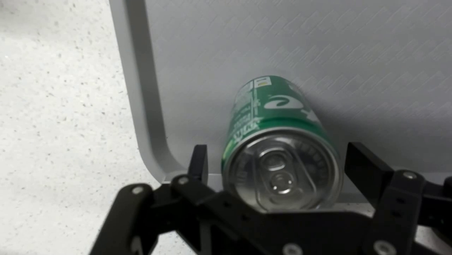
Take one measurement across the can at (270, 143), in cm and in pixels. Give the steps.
Actual size: about 4.6 cm
Edges: (226, 145), (330, 141)
Size in pixels = sqrt((330 - 226)^2 + (145 - 141)^2) = 104 px
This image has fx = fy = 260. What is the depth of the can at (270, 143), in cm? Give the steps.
Depth = focal length * actual size / size in pixels = 260 * 4.6 / 104 = 11.5 cm
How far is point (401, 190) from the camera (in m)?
0.097
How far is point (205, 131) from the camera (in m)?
0.225
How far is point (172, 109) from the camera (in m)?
0.220
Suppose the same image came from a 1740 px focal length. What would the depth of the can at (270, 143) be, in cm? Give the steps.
Depth = focal length * actual size / size in pixels = 1740 * 4.6 / 104 = 77.0 cm
